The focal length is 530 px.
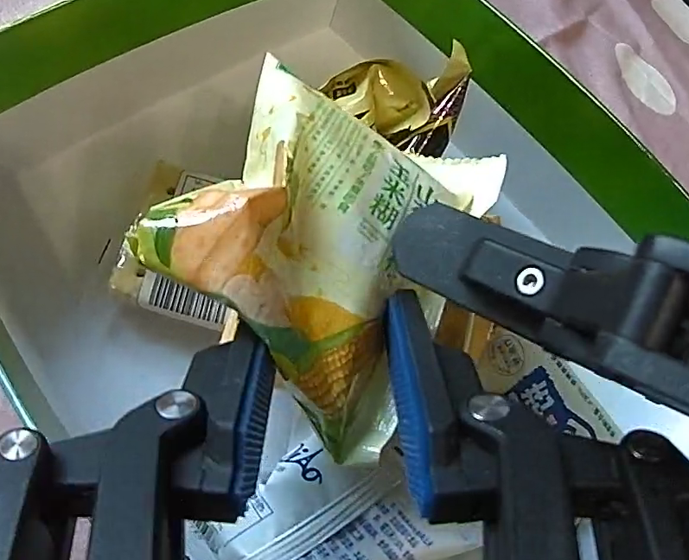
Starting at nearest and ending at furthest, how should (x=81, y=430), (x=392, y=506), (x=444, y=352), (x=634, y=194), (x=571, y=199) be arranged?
(x=444, y=352), (x=392, y=506), (x=81, y=430), (x=634, y=194), (x=571, y=199)

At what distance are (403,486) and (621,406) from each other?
0.127 meters

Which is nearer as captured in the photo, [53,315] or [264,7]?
[53,315]

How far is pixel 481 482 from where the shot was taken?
0.073m

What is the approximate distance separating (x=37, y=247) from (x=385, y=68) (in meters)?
0.141

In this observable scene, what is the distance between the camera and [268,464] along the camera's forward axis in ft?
0.426

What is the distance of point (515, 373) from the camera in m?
0.185

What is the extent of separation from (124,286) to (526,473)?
0.133 metres

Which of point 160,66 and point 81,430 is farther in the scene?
point 160,66

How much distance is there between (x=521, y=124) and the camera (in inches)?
8.02

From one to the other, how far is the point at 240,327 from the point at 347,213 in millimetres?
34

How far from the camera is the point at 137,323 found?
17.2 cm

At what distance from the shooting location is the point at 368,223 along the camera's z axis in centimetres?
11.8

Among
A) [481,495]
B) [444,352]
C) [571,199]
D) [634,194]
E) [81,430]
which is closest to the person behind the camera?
[481,495]

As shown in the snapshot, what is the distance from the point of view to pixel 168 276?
99 mm

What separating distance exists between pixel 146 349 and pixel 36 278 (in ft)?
0.157

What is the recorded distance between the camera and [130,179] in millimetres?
190

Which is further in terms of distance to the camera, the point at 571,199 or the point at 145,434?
the point at 571,199

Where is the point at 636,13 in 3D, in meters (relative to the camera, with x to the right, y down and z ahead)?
(0.278, -0.234, 0.393)

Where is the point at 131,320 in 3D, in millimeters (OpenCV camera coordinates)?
(-72, 16, 172)

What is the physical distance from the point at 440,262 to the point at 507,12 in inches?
11.33

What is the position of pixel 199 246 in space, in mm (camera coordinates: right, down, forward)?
(-27, -6, 97)

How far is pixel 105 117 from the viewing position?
0.186 metres
